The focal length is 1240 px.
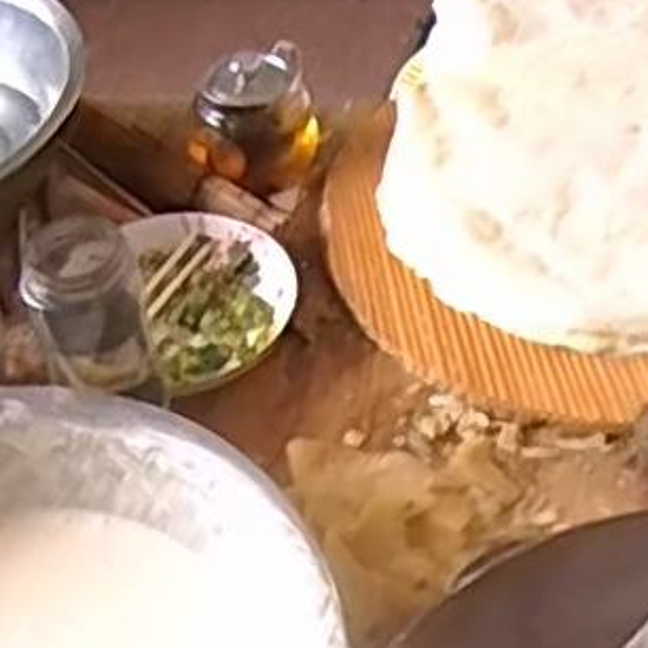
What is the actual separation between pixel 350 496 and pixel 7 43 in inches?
20.55

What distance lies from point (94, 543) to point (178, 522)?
51mm

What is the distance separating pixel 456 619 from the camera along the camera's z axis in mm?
536

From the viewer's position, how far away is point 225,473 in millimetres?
662

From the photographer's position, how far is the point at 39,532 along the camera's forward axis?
0.717 m

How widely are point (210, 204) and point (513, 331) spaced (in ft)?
0.829

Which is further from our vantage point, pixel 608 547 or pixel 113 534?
pixel 113 534

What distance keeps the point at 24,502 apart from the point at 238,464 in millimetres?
146

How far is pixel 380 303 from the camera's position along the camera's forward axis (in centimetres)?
88.0

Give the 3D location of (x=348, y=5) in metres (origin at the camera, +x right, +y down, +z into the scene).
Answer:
(0.046, -0.591, 2.264)

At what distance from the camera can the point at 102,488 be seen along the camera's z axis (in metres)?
0.717

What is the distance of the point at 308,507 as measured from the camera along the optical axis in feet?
2.457

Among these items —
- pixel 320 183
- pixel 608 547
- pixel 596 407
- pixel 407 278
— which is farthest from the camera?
pixel 320 183

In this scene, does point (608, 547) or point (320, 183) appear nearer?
point (608, 547)

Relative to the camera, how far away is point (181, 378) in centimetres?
82.1

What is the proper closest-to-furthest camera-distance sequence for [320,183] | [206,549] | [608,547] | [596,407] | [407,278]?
[608,547]
[206,549]
[596,407]
[407,278]
[320,183]

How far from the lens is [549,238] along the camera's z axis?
2.843 ft

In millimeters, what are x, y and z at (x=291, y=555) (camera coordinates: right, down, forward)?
(-16, 114, 620)

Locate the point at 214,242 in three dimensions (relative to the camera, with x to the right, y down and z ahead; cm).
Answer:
(-8.2, -6.1, 92.8)

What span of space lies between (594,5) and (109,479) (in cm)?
81.9

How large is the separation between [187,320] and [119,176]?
20.4 centimetres

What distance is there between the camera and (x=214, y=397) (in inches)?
32.74

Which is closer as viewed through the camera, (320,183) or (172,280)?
(172,280)
